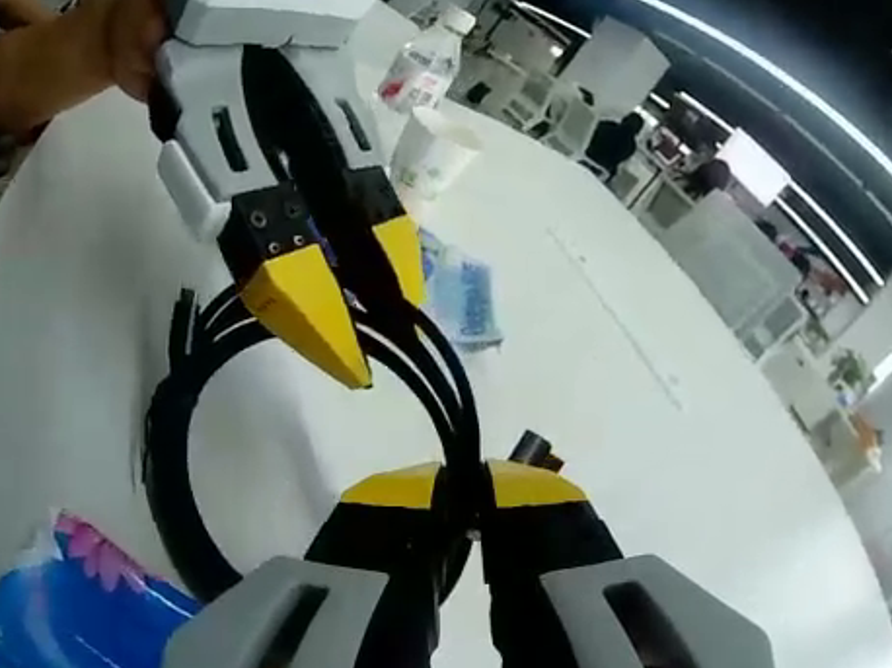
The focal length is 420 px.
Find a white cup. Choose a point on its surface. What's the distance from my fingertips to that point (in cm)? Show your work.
Where the fingertips would meet: pixel (494, 449), depth ≈ 12.8 cm
White cup: pixel (439, 145), depth ≈ 31.2 cm
Ahead = object depth − fingertip depth = 31.2 − 12.8 = 18.4 cm
Right of the fingertips ≈ -2.8 cm
Down from the fingertips ≈ -16.1 cm
Total distance = √(ahead² + right² + down²) = √(18.4² + (-2.8)² + (-16.1)²) = 24.6 cm
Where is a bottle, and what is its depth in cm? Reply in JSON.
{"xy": [421, 76], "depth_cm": 34.5}
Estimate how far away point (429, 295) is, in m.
0.280
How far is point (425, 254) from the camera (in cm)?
31.2
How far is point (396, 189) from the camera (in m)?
0.342
